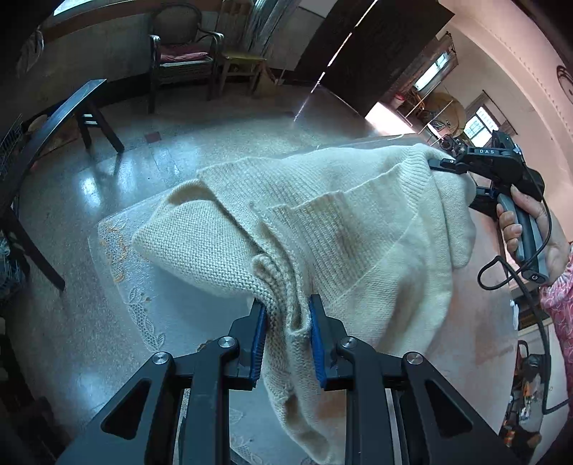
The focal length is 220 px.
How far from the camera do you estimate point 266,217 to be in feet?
0.422

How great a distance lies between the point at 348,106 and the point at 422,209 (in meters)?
3.208

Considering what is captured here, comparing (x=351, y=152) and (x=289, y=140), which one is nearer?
(x=351, y=152)

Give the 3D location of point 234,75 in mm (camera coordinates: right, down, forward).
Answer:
(-465, -1480, 1492)

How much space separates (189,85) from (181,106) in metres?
0.408

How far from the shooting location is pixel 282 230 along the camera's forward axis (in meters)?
0.128

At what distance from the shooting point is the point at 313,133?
1.799 meters

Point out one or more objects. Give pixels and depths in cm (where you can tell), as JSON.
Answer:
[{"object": "polished stone floor", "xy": [150, 171], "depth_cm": 99.1}, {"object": "table", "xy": [136, 286]}, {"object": "red cushion", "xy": [182, 53]}, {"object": "cream-coloured knitted woollen sweater", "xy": [322, 229], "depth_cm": 14.7}, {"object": "dark wooden bench", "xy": [77, 107]}]

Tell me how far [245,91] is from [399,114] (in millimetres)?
4184

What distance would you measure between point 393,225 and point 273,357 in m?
0.150

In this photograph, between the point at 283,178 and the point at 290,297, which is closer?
the point at 290,297

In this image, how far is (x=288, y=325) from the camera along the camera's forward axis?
101 mm

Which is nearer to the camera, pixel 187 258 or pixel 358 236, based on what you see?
pixel 187 258

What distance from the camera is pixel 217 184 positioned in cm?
13.9

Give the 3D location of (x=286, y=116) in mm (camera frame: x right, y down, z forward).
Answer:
(-3, -1146, 1767)

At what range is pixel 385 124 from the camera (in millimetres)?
3052

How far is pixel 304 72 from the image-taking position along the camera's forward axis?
2333 mm

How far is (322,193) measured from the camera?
159 millimetres
